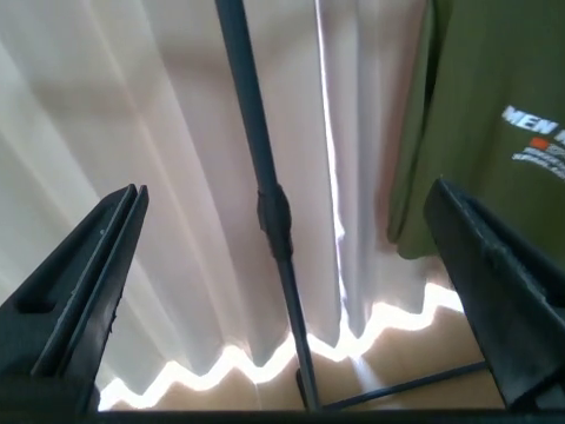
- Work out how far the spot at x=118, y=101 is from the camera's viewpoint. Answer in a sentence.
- Relative to the camera, the spot at x=118, y=101 sits at a depth of 44.6 cm.
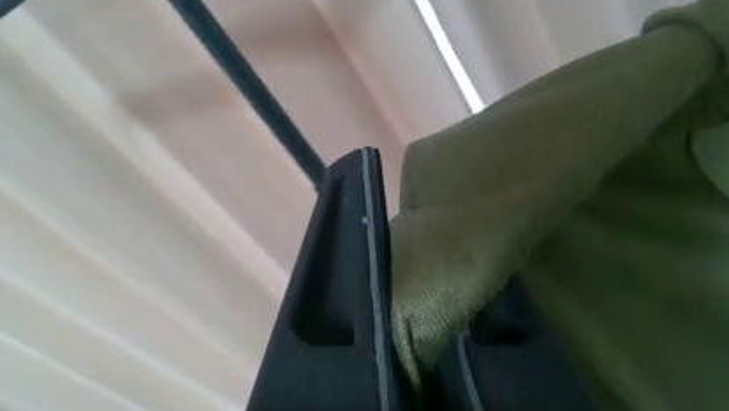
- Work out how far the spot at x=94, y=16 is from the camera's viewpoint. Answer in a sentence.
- Relative to the camera, the spot at x=94, y=16 sits at a depth of 57.4 cm.
